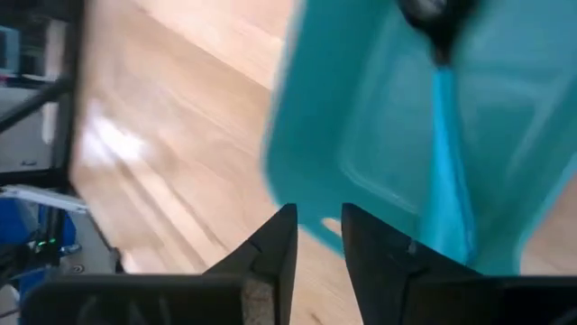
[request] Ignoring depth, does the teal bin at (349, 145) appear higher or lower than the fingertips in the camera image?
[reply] Higher.
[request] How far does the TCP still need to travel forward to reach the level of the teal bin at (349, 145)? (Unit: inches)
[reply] 4.8 in.
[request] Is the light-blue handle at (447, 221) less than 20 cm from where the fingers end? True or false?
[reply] True.
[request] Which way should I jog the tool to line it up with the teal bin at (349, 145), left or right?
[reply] Right.
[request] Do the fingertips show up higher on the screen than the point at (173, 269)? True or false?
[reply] True.
